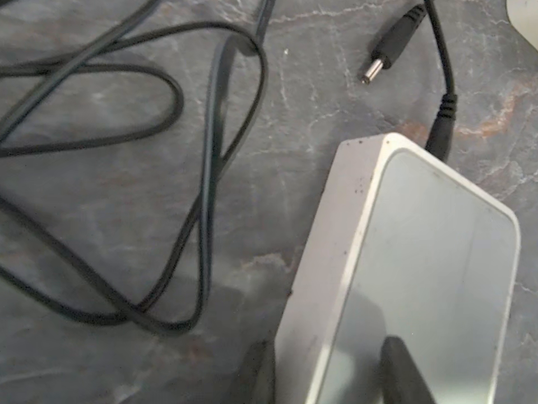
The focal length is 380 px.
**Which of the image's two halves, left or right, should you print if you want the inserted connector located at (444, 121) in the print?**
right

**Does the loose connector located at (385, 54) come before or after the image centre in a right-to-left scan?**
before

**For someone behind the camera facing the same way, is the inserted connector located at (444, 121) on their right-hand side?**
yes

